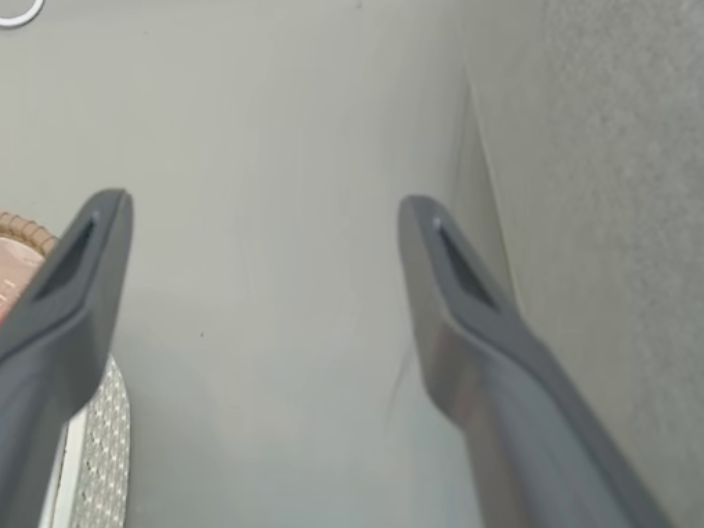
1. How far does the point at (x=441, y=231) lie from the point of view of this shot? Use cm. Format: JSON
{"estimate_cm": 9.6}
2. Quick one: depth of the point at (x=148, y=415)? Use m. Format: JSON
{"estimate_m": 0.423}
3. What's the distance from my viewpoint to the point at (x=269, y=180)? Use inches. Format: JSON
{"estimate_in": 19.9}
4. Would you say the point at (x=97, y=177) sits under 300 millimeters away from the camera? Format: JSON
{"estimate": false}
